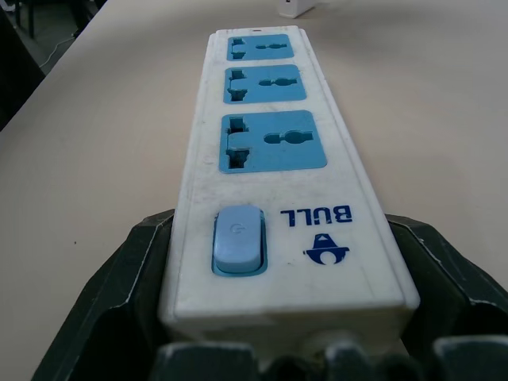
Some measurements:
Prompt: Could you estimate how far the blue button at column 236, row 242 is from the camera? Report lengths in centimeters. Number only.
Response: 6.8

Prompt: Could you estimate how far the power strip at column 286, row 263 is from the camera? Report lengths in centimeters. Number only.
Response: 6.7

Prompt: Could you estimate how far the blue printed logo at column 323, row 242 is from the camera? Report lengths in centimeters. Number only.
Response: 6.9

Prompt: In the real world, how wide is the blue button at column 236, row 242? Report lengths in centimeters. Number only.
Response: 1.0

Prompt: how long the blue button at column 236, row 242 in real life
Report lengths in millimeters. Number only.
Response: 16

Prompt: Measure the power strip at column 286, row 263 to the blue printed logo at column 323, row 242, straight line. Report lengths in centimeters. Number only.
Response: 1.0

